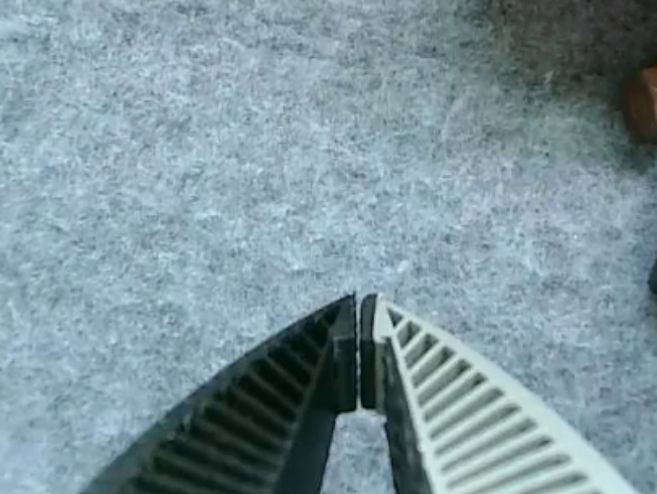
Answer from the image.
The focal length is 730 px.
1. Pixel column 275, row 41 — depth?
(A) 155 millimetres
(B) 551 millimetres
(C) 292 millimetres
A
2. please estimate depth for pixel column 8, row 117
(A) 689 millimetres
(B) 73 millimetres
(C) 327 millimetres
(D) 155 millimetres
D
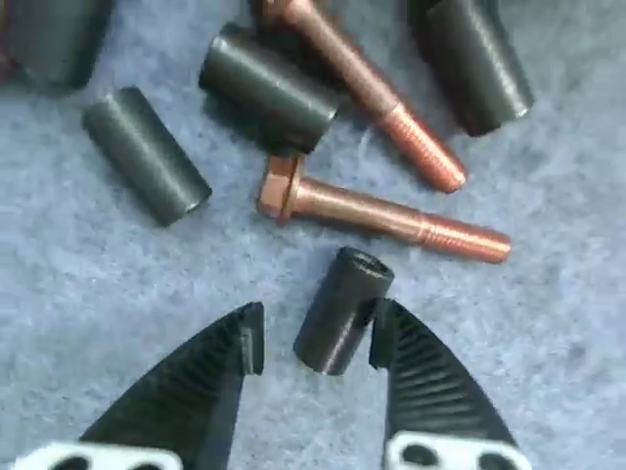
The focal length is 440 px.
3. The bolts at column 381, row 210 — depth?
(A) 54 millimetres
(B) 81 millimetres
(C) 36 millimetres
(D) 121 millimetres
D
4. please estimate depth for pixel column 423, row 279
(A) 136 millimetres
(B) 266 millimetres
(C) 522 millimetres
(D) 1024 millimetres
A
